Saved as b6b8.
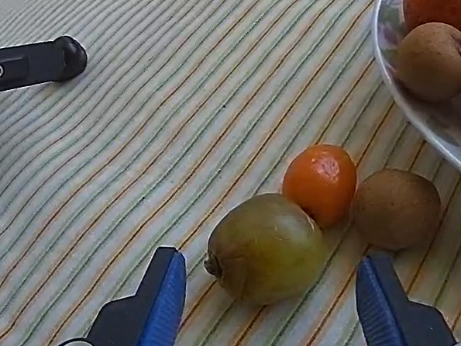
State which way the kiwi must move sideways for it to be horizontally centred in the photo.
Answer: left
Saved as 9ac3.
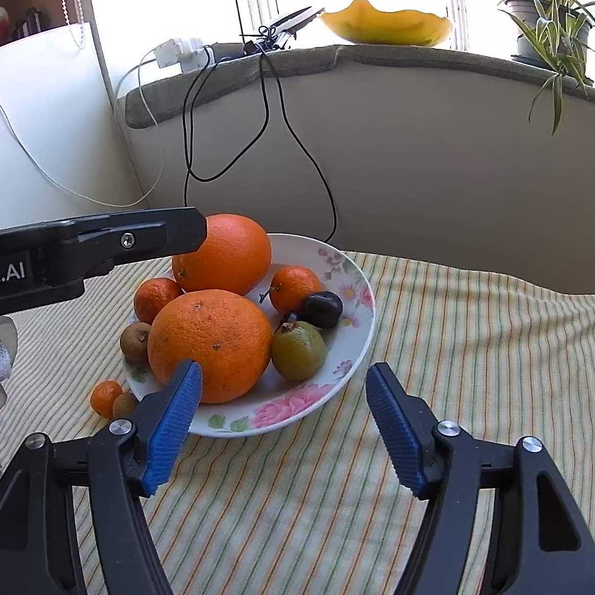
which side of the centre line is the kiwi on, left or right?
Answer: left
